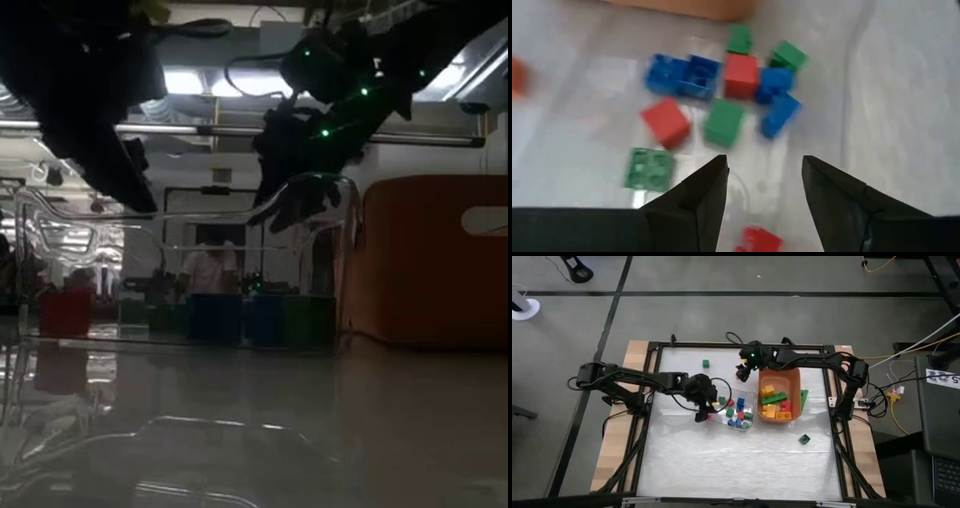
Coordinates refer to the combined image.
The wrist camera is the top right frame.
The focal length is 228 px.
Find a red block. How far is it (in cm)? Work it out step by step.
Location: (755, 241)
Edge pixels: (741, 239), (781, 239)
Span in the image = 781 − 741 = 40 px
True span ≈ 3.3 cm
Depth = focal length × true span / span in the image = 228 × 3.3 / 40 = 18.8 cm
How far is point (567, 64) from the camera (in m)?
0.22
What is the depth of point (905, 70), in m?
0.29
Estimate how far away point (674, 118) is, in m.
0.19
